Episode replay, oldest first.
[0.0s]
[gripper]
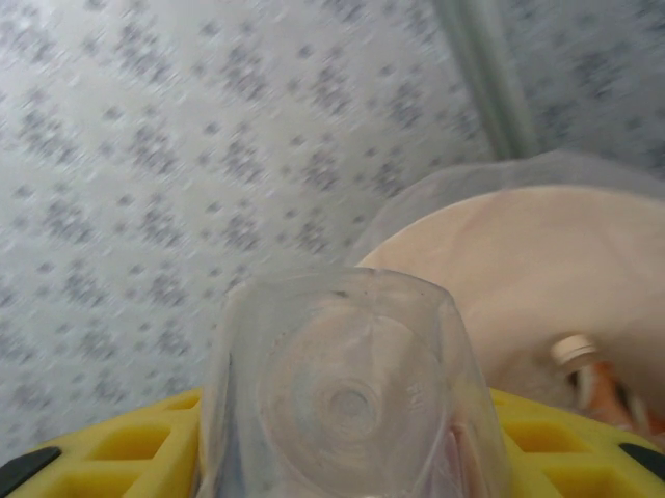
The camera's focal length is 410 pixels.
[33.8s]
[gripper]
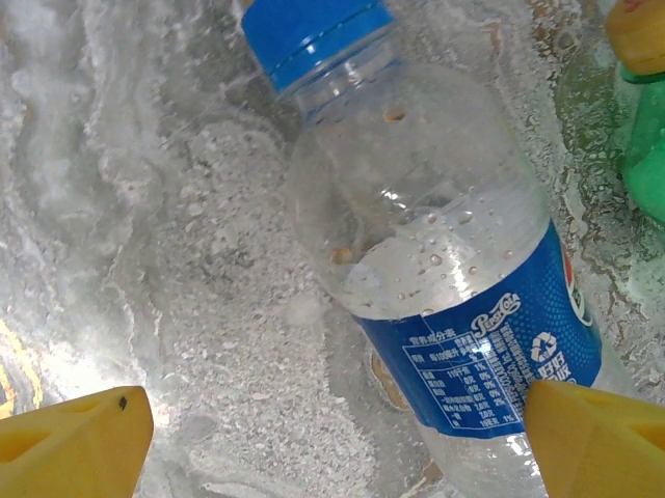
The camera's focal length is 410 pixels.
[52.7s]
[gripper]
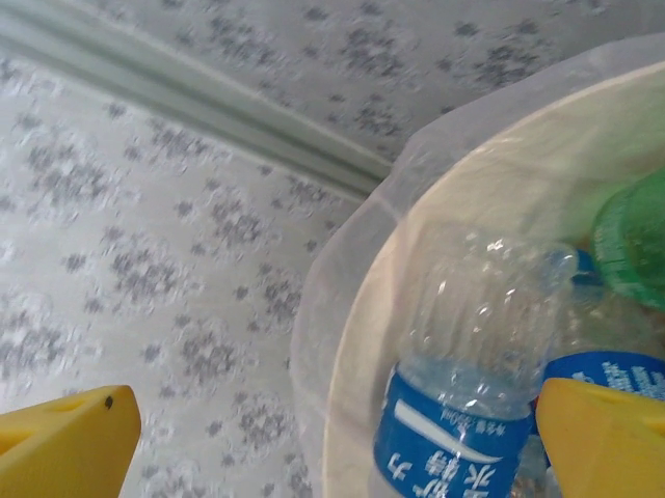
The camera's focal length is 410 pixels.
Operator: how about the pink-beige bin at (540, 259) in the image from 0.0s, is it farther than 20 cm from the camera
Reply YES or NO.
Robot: YES.
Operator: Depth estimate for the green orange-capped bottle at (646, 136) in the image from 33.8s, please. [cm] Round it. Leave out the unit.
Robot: 15
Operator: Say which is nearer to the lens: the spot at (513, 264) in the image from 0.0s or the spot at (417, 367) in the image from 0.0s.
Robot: spot at (417, 367) in the image from 0.0s
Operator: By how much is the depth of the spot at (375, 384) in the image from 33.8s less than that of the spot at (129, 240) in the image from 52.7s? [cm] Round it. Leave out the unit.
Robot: 15
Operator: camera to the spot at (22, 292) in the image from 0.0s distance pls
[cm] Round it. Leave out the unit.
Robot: 43
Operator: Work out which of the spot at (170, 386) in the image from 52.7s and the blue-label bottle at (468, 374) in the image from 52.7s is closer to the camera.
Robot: blue-label bottle at (468, 374) in the image from 52.7s
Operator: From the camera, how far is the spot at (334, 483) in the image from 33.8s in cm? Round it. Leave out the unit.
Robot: 16
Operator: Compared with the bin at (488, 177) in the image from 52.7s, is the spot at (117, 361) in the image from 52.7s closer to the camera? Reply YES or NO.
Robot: NO.
